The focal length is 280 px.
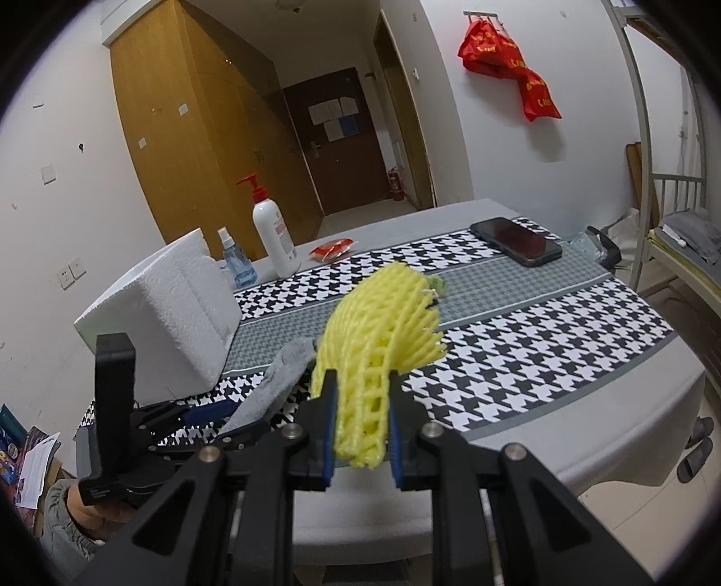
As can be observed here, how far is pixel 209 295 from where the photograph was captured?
1.099 ft

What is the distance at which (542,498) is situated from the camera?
1.82 inches

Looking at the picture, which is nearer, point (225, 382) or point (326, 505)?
point (326, 505)

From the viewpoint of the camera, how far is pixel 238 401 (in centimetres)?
26.7

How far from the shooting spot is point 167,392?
0.280m

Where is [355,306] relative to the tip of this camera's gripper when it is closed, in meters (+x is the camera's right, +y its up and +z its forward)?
(-0.004, 0.037, 0.003)

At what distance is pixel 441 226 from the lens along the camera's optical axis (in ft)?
1.641

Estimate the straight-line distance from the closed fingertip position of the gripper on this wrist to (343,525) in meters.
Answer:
0.112

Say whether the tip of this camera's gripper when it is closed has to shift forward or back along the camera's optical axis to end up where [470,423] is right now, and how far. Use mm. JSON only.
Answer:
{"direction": "forward", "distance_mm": 54}

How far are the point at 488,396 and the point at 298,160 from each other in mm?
3611

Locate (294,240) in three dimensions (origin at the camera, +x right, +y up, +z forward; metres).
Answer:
(-0.590, 0.583, 2.334)

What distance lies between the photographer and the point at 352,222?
3.255 metres

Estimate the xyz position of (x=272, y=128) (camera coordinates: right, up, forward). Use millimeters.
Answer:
(-895, 1805, 2273)

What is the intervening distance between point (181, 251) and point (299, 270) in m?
0.246

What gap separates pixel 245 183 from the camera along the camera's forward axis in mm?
1555

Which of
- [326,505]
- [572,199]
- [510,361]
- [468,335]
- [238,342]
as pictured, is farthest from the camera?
[572,199]

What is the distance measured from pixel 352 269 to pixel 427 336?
33.5cm

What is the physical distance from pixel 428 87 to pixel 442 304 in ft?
5.277

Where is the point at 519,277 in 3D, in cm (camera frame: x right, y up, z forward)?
(19.9, 3.6, 30.6)

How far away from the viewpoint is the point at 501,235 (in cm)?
38.4

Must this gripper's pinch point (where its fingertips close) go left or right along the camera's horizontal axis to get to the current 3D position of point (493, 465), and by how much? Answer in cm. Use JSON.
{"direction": "right", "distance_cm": 3.7}

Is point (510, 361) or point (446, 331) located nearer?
point (510, 361)

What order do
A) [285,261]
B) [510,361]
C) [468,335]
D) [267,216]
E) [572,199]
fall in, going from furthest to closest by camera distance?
[572,199]
[285,261]
[267,216]
[468,335]
[510,361]

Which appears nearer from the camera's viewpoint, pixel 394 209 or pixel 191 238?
pixel 191 238

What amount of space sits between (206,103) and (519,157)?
1.786 meters

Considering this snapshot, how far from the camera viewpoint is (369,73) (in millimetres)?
2460

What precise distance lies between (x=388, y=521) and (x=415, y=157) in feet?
9.598
